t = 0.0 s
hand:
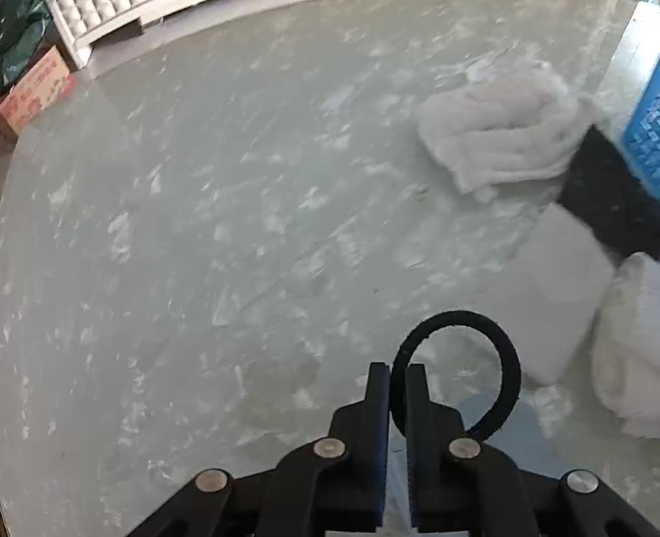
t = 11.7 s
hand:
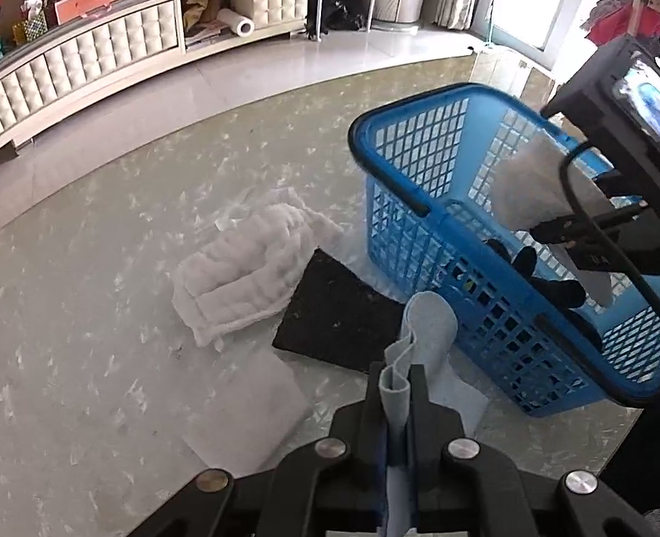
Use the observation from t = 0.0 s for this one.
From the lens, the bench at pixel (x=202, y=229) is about 22.8 centimetres away.
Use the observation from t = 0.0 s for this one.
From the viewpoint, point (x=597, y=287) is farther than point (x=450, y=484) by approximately 11.8 centimetres.
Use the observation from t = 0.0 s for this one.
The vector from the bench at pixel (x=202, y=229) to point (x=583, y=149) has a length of 25.7 centimetres.
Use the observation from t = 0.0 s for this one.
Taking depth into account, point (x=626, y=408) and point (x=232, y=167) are 27.5 centimetres apart.
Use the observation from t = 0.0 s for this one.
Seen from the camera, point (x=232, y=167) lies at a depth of 24.6 centimetres.
